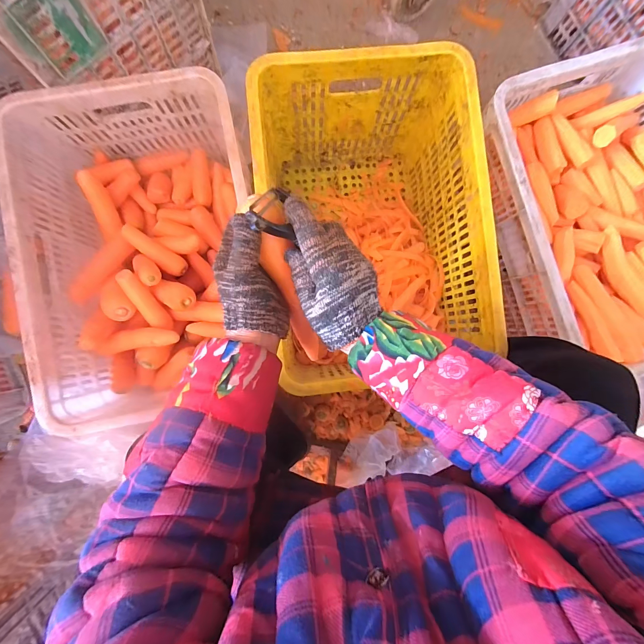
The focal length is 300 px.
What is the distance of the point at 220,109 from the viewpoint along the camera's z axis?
1.564ft

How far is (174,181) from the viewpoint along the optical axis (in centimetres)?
63.6

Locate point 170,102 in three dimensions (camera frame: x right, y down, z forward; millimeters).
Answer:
(-257, -372, 516)

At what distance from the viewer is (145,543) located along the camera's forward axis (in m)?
0.216

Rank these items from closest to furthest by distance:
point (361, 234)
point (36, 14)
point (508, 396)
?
1. point (508, 396)
2. point (36, 14)
3. point (361, 234)

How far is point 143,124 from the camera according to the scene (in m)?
0.557

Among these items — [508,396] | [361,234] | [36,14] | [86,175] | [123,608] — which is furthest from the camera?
[361,234]

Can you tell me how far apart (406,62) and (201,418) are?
0.600 metres

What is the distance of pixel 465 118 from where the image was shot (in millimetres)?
495

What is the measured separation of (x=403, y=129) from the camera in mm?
659

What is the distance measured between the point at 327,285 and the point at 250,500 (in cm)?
21.0

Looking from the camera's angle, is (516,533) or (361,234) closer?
(516,533)

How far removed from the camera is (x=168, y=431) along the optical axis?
0.247 meters

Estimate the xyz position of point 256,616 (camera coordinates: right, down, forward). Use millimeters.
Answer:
(-37, 165, 170)

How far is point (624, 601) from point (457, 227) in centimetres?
52.2

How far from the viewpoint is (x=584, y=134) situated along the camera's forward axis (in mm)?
560

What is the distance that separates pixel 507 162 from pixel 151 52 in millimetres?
672

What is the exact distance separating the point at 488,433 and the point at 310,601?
164 millimetres

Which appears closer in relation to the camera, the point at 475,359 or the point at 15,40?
the point at 475,359

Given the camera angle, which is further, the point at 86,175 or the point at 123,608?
the point at 86,175

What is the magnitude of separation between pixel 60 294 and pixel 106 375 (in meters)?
0.167

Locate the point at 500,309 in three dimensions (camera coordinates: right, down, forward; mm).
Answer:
(278, -20, 472)

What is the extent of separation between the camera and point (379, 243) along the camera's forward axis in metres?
0.657
